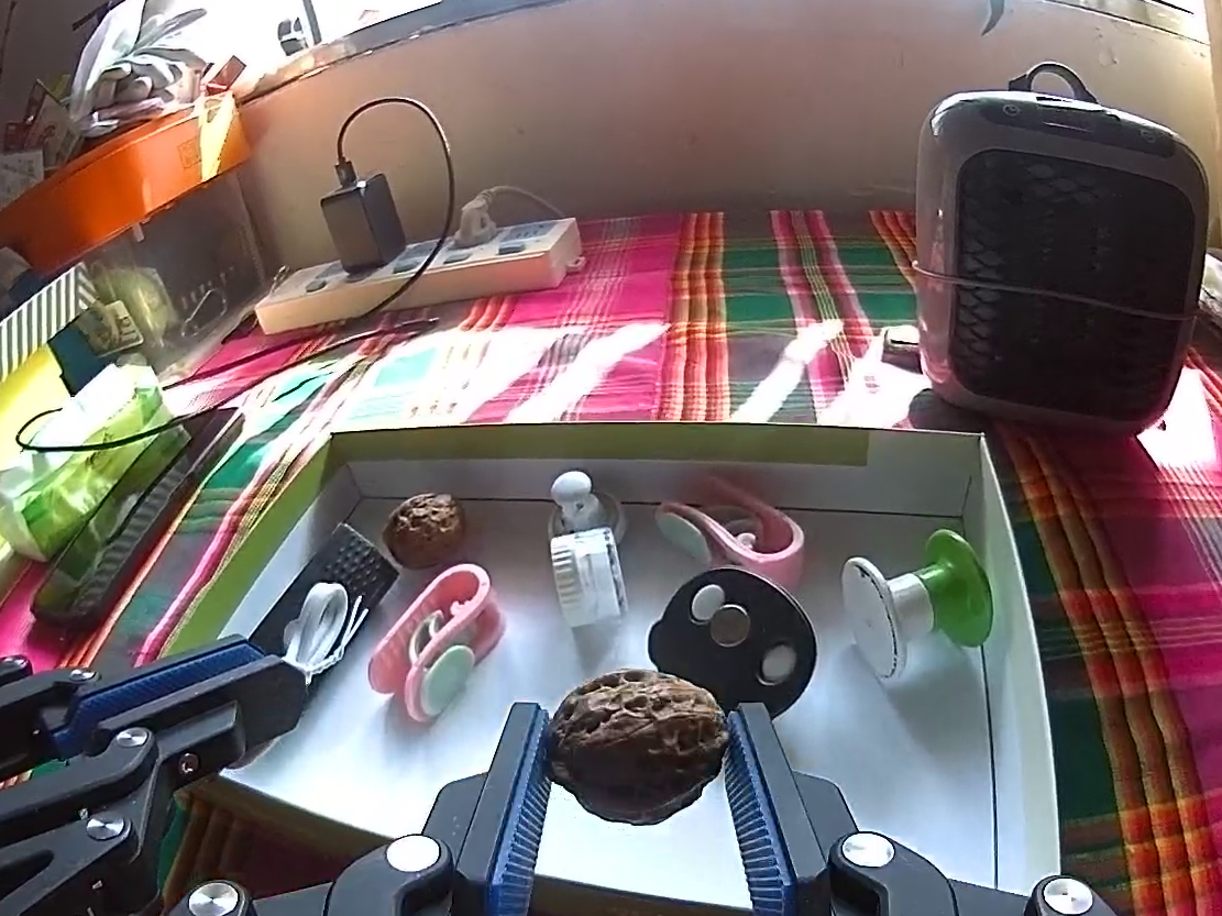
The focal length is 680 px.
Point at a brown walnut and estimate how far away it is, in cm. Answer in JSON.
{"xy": [639, 742], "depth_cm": 10.5}
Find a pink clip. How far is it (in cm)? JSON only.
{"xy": [439, 641], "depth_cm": 18.8}
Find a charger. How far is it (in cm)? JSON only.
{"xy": [361, 222], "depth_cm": 41.5}
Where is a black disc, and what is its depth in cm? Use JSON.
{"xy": [733, 636], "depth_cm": 16.8}
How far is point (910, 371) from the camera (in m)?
0.28
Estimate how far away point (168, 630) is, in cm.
23.7
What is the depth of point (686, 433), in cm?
21.7
